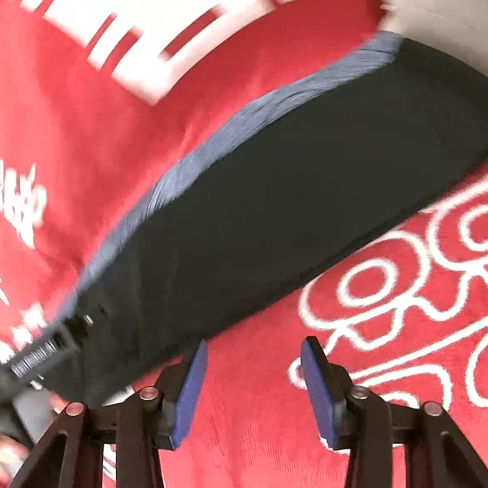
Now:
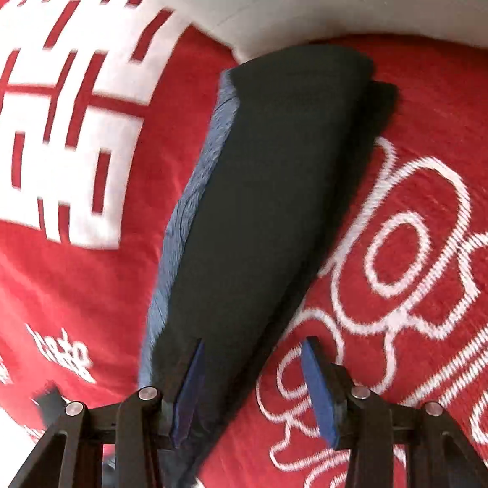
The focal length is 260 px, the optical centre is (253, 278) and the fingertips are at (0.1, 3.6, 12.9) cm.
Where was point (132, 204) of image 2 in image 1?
[201, 71]
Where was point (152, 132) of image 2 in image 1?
[271, 25]
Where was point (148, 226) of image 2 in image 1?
[201, 100]
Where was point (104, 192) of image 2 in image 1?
[185, 44]
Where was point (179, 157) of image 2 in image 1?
[278, 62]
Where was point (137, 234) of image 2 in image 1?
[183, 101]
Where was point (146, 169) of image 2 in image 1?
[239, 51]
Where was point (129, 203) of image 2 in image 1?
[199, 68]
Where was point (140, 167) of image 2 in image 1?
[235, 45]
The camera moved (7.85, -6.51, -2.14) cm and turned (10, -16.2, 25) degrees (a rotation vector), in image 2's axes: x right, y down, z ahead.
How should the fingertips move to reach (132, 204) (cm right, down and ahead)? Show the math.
Same point in image 1: (201, 71)
Lens distortion: too large to triangulate
Depth by eye ≈ 29.2 cm
Right of the camera ≈ -15.3 cm
Down from the camera ≈ -9.3 cm
From the fingertips = (right, down, depth) − fingertips = (-15.3, -9.3, 29.2) − (0.1, 3.6, 12.9) = (-15.4, -12.9, 16.3) cm
Would the fingertips close on that exact spot? no
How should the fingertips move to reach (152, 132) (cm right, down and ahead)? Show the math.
Same point in image 1: (271, 25)
Lens distortion: too large to triangulate
Depth by eye ≈ 24.8 cm
Right of the camera ≈ -11.6 cm
Down from the camera ≈ -16.9 cm
From the fingertips = (right, down, depth) − fingertips = (-11.6, -16.9, 24.8) − (0.1, 3.6, 12.9) = (-11.7, -20.5, 11.9) cm
Would the fingertips close on that exact spot? no
